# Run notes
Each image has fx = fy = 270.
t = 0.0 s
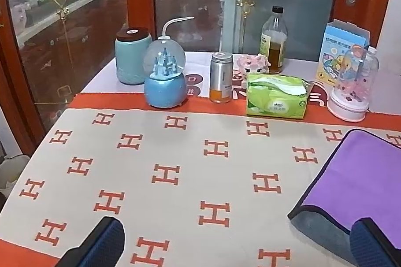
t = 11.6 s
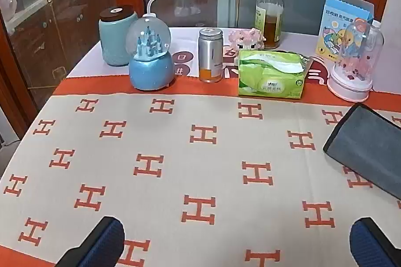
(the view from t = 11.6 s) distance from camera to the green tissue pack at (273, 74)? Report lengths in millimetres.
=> I'd estimate 520 millimeters.
